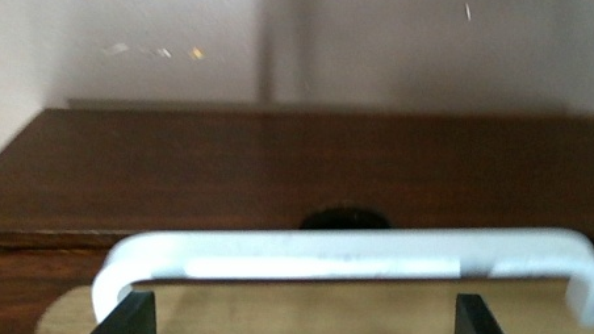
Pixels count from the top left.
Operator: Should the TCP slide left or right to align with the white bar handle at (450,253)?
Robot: Should be right.
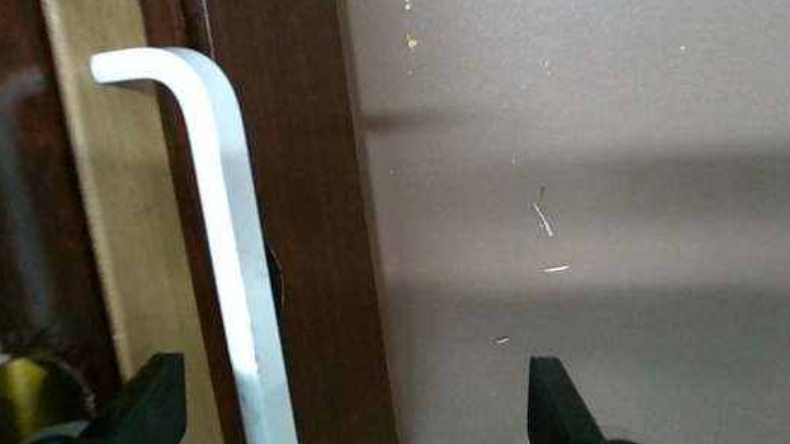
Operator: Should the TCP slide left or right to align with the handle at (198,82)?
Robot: Should be left.
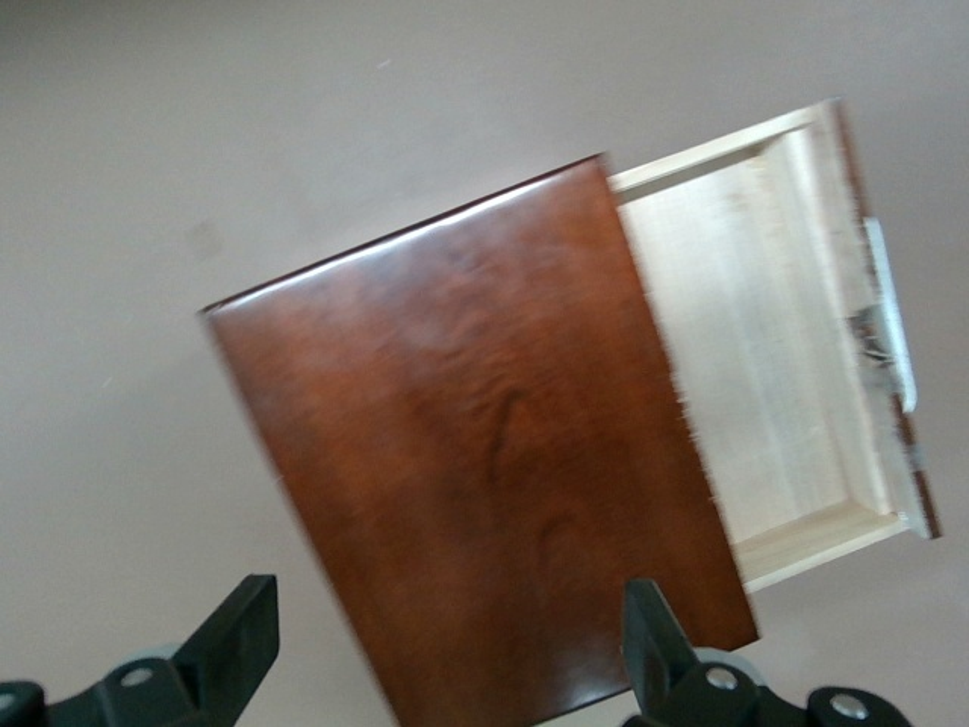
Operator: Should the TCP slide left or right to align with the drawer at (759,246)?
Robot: Should be right.
